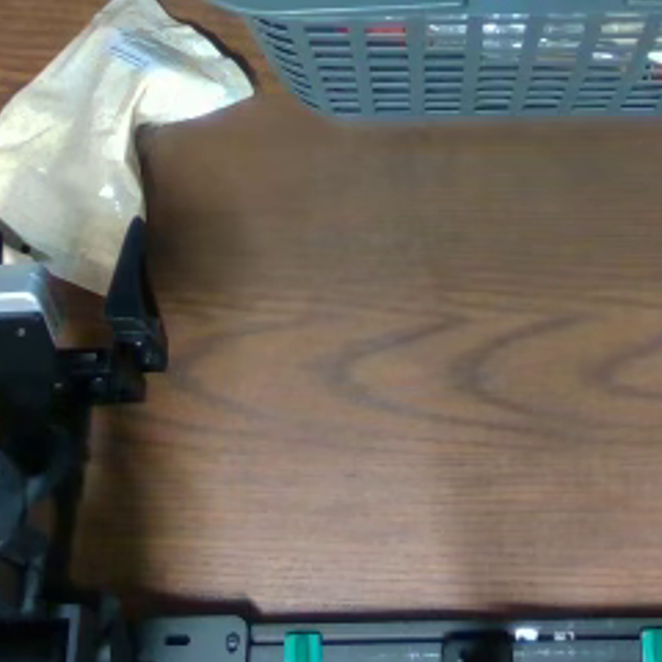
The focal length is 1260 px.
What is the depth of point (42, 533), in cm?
61.8
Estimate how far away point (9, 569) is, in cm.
59.7
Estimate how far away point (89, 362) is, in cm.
67.8
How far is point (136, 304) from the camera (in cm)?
69.3
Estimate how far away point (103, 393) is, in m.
0.72
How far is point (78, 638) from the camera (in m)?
0.64
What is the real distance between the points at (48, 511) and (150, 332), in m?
0.12
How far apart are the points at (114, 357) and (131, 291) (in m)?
0.04
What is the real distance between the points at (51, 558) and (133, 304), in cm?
13.7
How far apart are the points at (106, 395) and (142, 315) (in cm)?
6.6
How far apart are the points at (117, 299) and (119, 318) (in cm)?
1.4
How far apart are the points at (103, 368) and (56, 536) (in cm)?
8.9
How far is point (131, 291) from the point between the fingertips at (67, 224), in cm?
7.8
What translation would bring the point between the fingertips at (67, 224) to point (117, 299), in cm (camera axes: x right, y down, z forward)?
4.3, 3.9, -5.3
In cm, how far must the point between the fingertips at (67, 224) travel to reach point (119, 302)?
8.2
